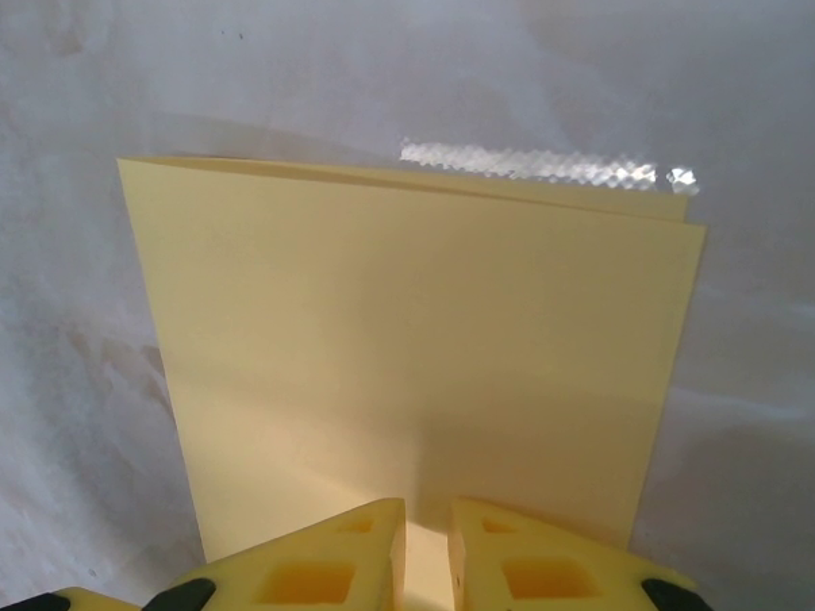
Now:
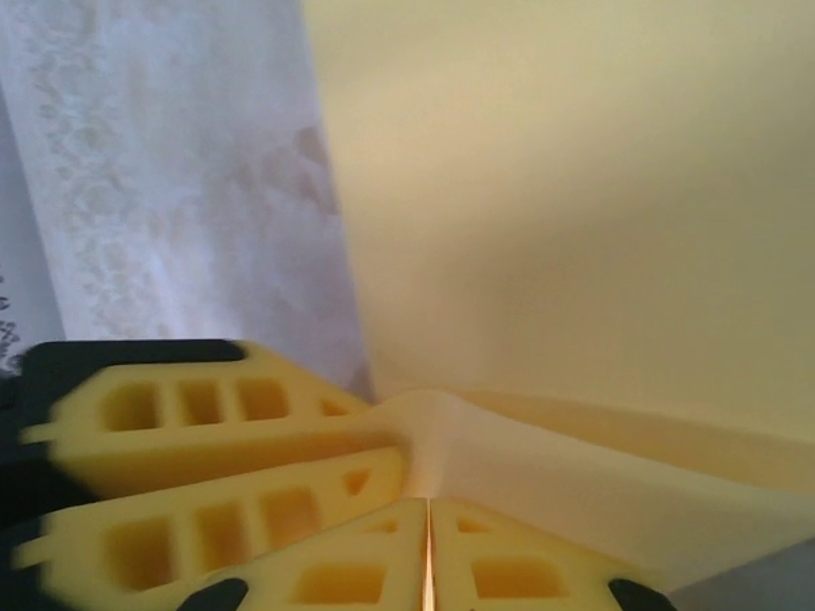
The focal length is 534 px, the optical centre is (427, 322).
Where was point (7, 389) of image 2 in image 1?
moved
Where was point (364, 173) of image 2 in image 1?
[217, 417]
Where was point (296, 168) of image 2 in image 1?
[143, 371]
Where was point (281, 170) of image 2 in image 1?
[125, 364]
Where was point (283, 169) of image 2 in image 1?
[127, 363]
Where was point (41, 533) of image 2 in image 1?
out of view
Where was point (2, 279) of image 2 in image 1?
out of view
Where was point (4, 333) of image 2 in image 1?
out of view
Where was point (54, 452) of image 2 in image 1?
out of view
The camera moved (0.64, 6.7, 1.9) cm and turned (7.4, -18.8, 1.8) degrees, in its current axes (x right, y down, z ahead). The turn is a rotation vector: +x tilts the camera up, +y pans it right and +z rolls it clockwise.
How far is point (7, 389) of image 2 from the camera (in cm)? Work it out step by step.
In image 1: it moved, so can't triangulate
Depth by eye ≈ 8.4 cm
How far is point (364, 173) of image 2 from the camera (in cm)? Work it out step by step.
In image 1: (217, 417)
Lens distortion: small
Corrected for the turn = (217, 417) rotated by (-7.4, 18.8, -1.8) degrees = (403, 485)
Shift in y = 485 − 173 = 312 px
Pixels from centre = 485 − 322 = 163 px
Depth = (focal length × move down − pixels from centre × move ahead) / shift = (534 × 6.7 − 163 × 1.9) / 312 = (3577.8 − 309.7) / 312 = 3268.1 / 312 = 10.5 cm
